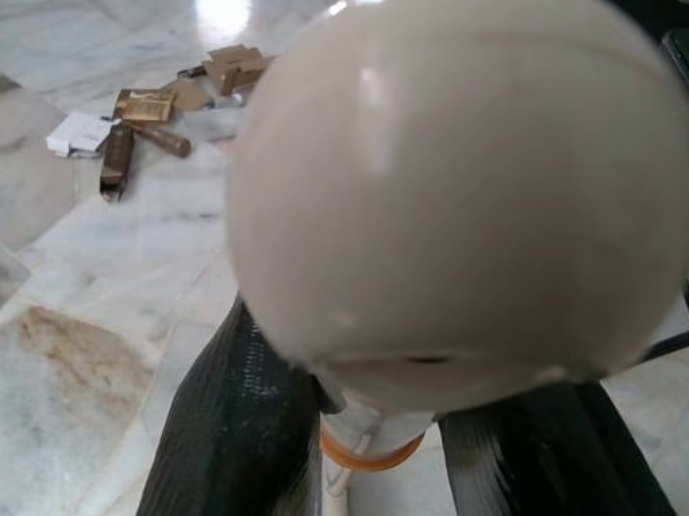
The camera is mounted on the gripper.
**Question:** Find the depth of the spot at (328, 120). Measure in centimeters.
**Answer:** I'd say 6.2 cm.

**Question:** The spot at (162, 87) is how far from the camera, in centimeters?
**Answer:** It's roughly 127.8 cm from the lens.

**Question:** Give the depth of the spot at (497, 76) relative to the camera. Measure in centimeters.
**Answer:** About 6.0 cm.

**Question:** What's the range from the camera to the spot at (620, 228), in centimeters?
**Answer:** The camera is 6.2 cm from the spot at (620, 228).

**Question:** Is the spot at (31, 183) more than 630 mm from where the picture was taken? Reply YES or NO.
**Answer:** YES.

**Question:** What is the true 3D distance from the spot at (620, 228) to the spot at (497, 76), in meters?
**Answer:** About 0.022 m, straight-line.

